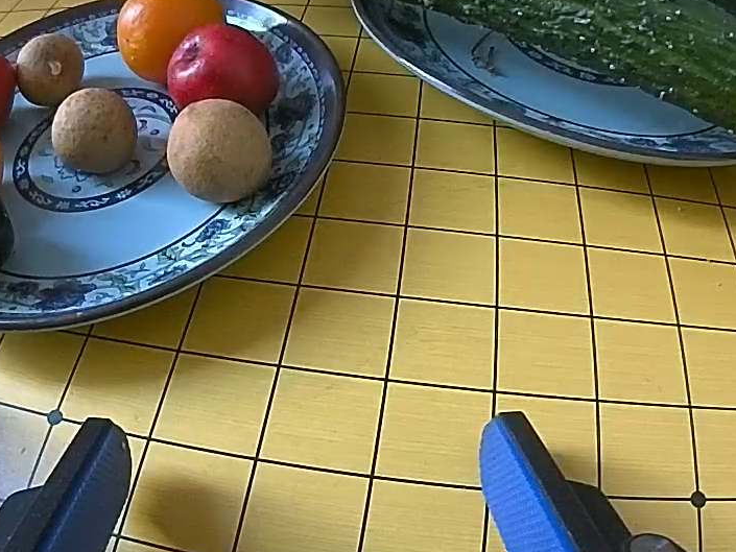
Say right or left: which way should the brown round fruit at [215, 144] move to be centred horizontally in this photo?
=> Right.
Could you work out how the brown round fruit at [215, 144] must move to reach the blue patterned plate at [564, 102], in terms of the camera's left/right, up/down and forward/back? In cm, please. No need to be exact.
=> Right 10cm; up 2cm; forward 3cm.
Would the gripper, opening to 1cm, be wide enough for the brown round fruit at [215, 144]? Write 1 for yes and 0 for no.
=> 0
